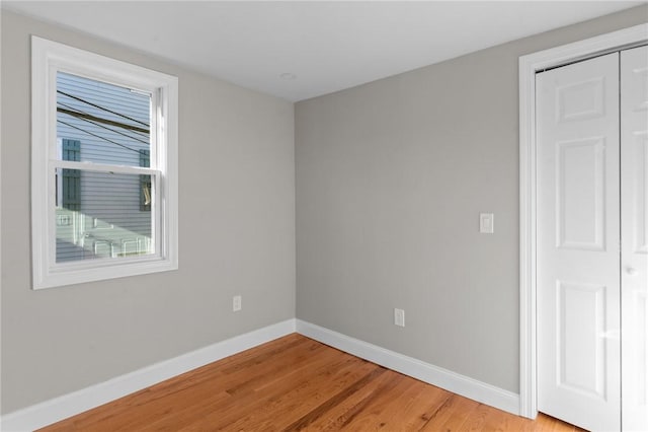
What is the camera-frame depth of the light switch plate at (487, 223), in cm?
234.4
